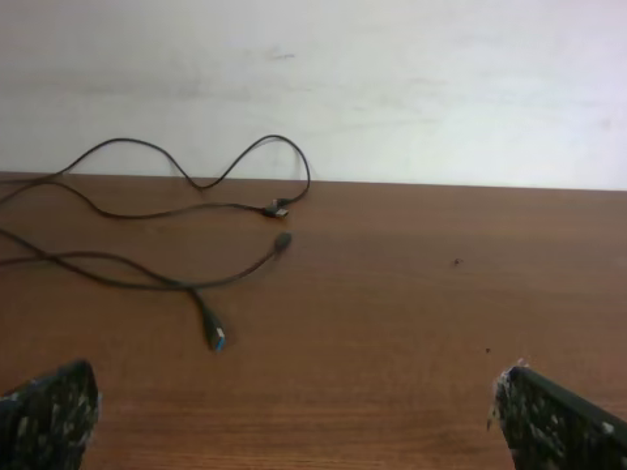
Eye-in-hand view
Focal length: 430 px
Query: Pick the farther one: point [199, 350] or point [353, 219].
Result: point [353, 219]
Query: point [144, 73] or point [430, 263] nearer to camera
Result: point [430, 263]
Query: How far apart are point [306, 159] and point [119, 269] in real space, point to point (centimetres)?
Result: 30.5 cm
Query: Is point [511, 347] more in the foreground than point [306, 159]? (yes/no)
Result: yes
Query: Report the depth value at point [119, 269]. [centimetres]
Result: 41.7 cm
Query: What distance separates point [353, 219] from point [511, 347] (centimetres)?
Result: 24.0 cm
